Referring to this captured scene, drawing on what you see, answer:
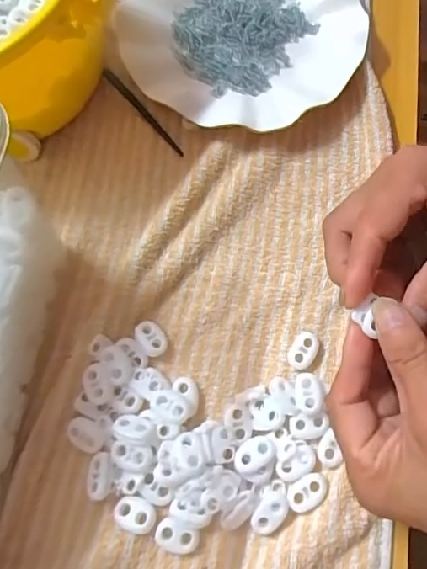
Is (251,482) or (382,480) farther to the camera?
(251,482)

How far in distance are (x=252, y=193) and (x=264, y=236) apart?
0.031 m

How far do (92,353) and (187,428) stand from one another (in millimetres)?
69

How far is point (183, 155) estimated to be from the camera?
0.352 meters

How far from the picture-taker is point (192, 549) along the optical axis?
0.292m

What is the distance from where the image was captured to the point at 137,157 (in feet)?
1.175

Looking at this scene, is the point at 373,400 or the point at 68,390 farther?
the point at 68,390

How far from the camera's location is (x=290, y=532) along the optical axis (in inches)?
11.32

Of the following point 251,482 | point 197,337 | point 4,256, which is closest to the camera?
point 4,256

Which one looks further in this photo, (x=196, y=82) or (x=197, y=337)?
(x=196, y=82)

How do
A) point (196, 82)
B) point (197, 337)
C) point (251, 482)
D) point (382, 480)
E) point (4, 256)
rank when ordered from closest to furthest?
point (382, 480)
point (4, 256)
point (251, 482)
point (197, 337)
point (196, 82)

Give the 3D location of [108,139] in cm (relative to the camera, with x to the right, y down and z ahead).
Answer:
(-7.3, -10.7, 36.3)

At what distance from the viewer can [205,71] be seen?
1.182ft

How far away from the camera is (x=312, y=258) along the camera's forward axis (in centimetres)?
32.4

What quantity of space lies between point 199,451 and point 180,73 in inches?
9.97

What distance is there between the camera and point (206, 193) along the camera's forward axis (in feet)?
1.123

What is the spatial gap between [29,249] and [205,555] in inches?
7.21

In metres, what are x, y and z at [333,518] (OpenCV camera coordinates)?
(0.066, 0.120, 0.282)

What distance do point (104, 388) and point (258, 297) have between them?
10.1 cm

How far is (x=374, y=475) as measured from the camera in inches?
9.41

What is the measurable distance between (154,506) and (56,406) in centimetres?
7.7

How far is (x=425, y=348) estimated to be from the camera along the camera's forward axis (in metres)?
0.230

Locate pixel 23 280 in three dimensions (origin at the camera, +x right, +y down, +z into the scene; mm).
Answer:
(-90, -6, 269)
